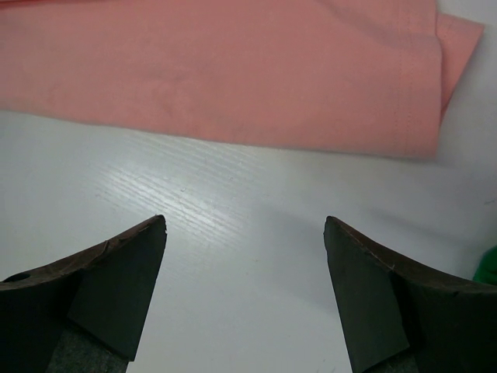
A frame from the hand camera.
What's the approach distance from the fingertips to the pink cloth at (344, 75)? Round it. 12 centimeters
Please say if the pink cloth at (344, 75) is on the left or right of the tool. right
